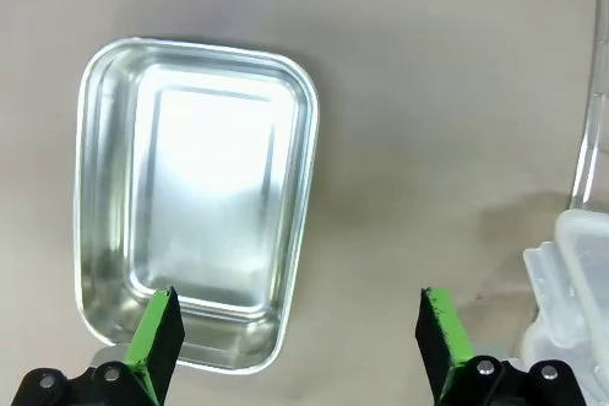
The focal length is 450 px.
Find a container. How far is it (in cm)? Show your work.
Location: (199, 133)
Endpoints: (75, 190), (304, 219)
Span in pixels = √((304 − 75)² + (219 − 190)²) = 231 px
Real span ≈ 14.2 cm
Distance = focal length × real span / span in pixels = 450 × 14.2 / 231 = 27.7 cm
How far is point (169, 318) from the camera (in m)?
0.13
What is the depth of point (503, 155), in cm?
24.8
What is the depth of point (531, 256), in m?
0.20
